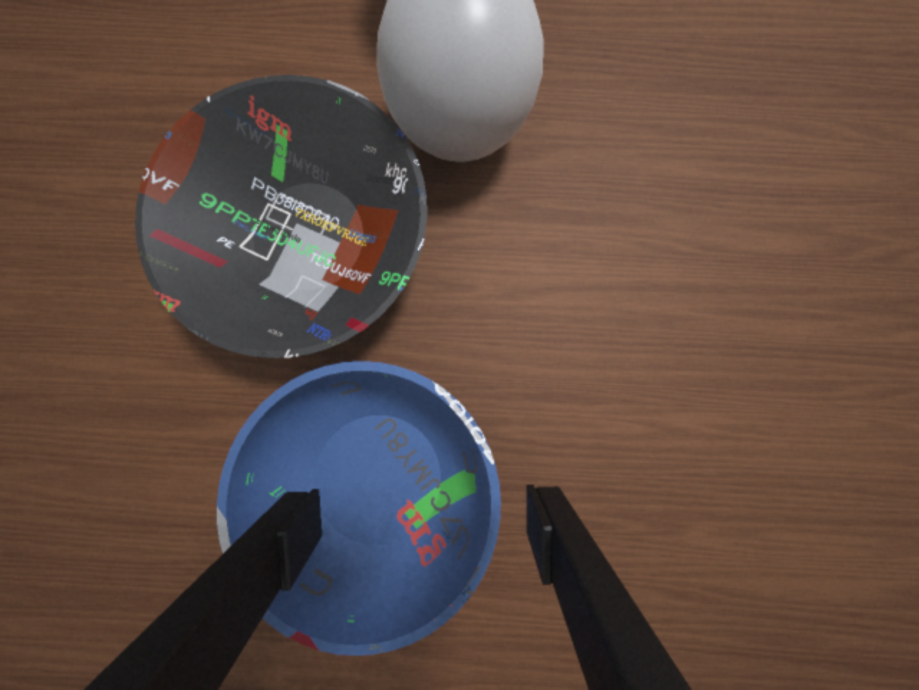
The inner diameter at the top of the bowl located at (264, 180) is 4.5 inches.
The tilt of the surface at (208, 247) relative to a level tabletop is 40 degrees.
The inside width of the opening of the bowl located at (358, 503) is 3.9 inches.
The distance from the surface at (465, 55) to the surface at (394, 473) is 6.4 inches.
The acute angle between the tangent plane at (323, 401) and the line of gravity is 42 degrees.
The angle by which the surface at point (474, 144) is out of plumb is 1 degree.
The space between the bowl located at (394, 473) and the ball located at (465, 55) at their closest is 3.6 inches.
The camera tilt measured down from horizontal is 85 degrees.
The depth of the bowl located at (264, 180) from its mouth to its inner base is 1.0 inches.
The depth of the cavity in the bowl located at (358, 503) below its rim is 1.2 inches.
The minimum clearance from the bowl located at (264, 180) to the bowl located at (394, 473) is 0.3 inches.
